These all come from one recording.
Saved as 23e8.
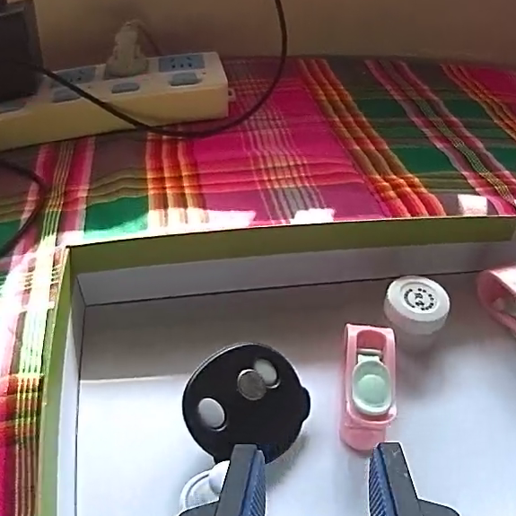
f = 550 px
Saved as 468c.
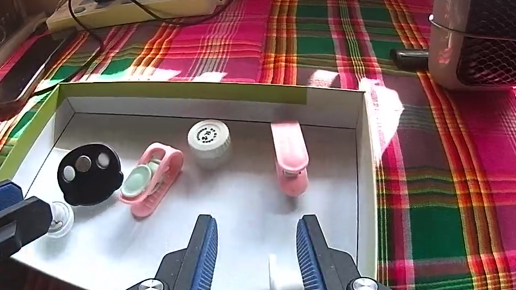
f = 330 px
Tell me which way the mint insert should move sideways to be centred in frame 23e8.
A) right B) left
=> B
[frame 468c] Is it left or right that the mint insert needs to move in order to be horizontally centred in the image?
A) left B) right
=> B
